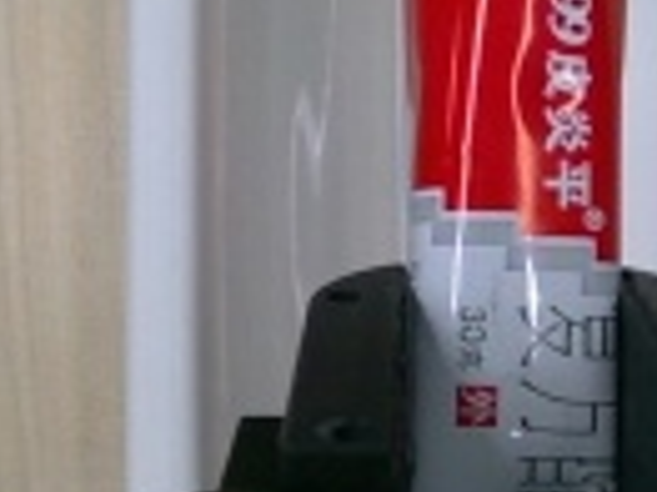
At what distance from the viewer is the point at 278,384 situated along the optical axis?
0.24 m

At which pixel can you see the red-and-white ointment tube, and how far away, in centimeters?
(519, 178), 9.8 centimeters

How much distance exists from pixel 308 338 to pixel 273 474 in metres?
0.01

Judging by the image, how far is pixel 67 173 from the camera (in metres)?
0.25

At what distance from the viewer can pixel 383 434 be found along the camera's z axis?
0.08 m

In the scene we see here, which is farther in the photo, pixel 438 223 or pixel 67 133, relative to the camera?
pixel 67 133

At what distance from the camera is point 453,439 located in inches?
3.71

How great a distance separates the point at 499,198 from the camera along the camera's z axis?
0.10 m

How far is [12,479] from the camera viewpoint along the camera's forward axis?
9.64 inches

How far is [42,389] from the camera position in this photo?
0.807 ft

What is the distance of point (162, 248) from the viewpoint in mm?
111

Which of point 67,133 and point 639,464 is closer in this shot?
point 639,464

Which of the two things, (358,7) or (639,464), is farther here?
(358,7)

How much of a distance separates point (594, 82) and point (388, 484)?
4.8 cm

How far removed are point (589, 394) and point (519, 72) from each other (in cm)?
3.0

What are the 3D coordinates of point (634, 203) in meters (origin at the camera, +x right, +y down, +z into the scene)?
(0.066, -0.009, 0.230)

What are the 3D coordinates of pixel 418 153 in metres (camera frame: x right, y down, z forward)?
(0.009, -0.009, 0.110)
